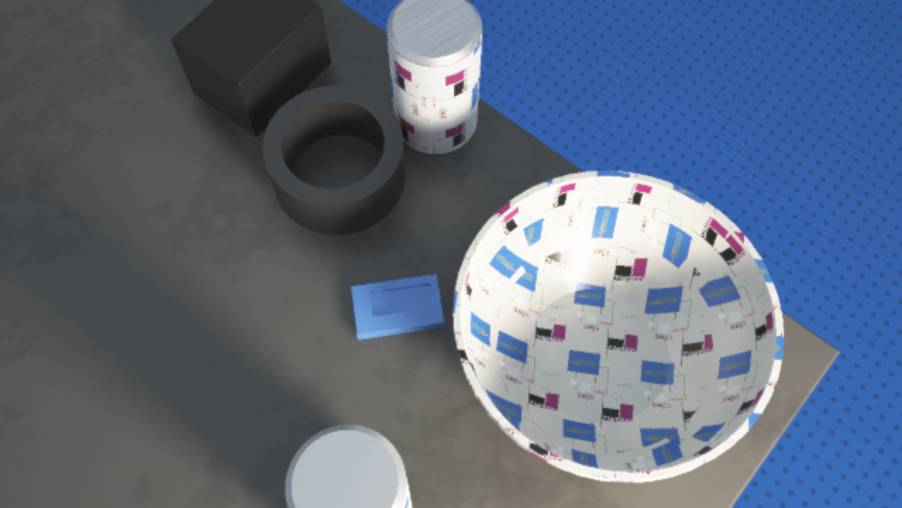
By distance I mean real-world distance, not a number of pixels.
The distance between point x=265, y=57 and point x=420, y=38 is 0.129m.
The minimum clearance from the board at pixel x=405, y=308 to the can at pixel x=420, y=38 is 0.105m.
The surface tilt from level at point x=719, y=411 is 57°.
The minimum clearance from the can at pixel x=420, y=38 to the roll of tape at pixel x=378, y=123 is 0.006m.
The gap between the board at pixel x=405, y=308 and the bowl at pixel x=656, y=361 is 0.036m.
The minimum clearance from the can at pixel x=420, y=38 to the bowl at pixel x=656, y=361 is 0.093m.
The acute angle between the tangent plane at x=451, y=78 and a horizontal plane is 90°.
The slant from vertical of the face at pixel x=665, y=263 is 40°.
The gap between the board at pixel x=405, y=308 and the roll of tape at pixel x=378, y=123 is 0.047m.
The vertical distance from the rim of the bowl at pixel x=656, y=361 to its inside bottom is 0.079m.
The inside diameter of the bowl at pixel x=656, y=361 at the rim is 0.200m.
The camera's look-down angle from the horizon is 65°.
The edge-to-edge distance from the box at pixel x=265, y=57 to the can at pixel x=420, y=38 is 0.072m.
